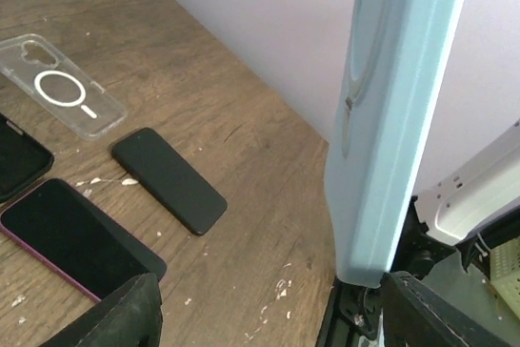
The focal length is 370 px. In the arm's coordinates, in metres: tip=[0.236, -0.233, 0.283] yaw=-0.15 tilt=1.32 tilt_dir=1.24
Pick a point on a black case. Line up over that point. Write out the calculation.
Black case: at (3, 160)
Where the gripper would land: below the picture
Offset right in the picture: about -0.125 m
Offset up in the picture: about 0.209 m
Picture right, in the arm's axes = (cos(yaw), sin(yaw)) = (cos(-0.15), sin(-0.15)) = (0.989, -0.149)
Picture up, in the arm's axes = (-sin(yaw), cos(yaw)) = (0.149, 0.989)
Move = offset right * picture right + offset up * picture up = -0.125 * (0.989, -0.149) + 0.209 * (0.149, 0.989) = (-0.092, 0.225) m
Target = tip + move = (0.236, -0.233) + (-0.092, 0.225) = (0.144, -0.008) m
Length of the move = sqrt((-0.092)^2 + 0.225^2) = 0.243 m
Lined up before the move (within 0.02 m)? 0.243 >= 0.02, so no
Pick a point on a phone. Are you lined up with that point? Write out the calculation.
Phone: at (145, 155)
Where the gripper would land: below the picture
Offset right in the picture: about -0.005 m
Offset up in the picture: about 0.286 m
Picture right, in the arm's axes = (cos(yaw), sin(yaw)) = (cos(-0.15), sin(-0.15)) = (0.989, -0.149)
Picture up, in the arm's axes = (-sin(yaw), cos(yaw)) = (0.149, 0.989)
Move = offset right * picture right + offset up * picture up = -0.005 * (0.989, -0.149) + 0.286 * (0.149, 0.989) = (0.038, 0.284) m
Target = tip + move = (0.236, -0.233) + (0.038, 0.284) = (0.274, 0.051) m
Length of the move = sqrt(0.038^2 + 0.284^2) = 0.287 m
Lined up (within 0.02 m)? 0.287 >= 0.02, so no
